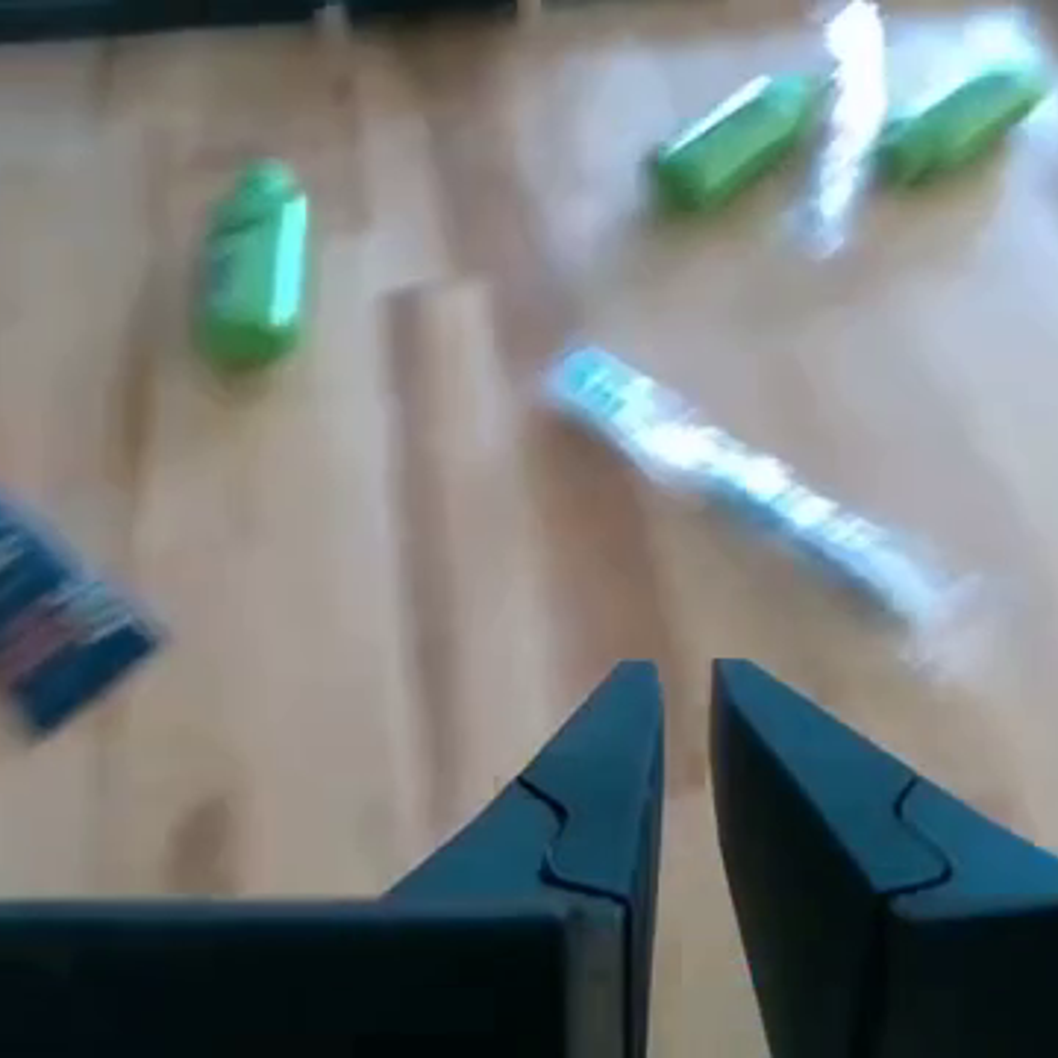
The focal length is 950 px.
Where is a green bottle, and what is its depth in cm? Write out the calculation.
Pixel: (709, 163)
Opposite edges: (716, 109), (760, 171)
Span in pixels = sqrt((760 - 716)**2 + (171 - 109)**2) = 76 px
True span ~ 3.6 cm
Distance = focal length * true span / span in pixels = 950 * 3.6 / 76 = 45.0 cm
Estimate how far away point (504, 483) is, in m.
0.346
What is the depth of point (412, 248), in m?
0.414
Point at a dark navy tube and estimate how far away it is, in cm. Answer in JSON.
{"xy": [63, 633], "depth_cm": 29.7}
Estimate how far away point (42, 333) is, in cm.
38.0
